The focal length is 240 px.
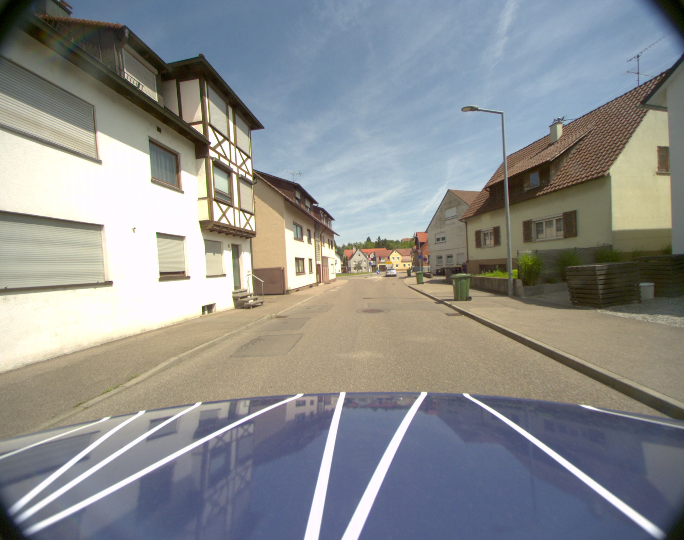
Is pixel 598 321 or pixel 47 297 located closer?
pixel 47 297

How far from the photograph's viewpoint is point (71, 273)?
5.19m

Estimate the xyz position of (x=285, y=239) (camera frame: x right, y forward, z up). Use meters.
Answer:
(-4.05, 16.69, 2.34)

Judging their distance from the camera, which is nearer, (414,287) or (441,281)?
(414,287)

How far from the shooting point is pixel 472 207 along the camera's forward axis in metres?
19.7

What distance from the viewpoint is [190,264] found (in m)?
8.37

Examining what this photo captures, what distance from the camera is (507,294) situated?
34.4 feet

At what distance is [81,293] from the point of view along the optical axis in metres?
5.23

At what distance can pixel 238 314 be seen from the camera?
396 inches

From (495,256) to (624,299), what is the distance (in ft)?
36.7

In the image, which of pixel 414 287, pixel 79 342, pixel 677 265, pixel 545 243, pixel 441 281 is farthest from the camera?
pixel 441 281

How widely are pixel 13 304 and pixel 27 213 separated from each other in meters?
1.70

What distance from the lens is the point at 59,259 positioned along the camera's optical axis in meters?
5.01

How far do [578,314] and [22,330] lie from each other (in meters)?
12.6

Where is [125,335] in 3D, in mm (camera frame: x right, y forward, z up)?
(-5552, 6126, -1595)

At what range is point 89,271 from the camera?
552 cm

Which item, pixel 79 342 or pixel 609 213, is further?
pixel 609 213

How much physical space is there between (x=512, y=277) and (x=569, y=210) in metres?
5.04

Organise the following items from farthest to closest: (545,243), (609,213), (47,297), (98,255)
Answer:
(545,243) → (609,213) → (98,255) → (47,297)

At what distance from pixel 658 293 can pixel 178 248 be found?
14.9 meters

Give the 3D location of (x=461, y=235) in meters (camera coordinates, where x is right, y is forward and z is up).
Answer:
(14.16, 28.66, 4.47)

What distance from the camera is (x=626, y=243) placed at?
1088cm

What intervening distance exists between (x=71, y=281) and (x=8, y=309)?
3.47 feet
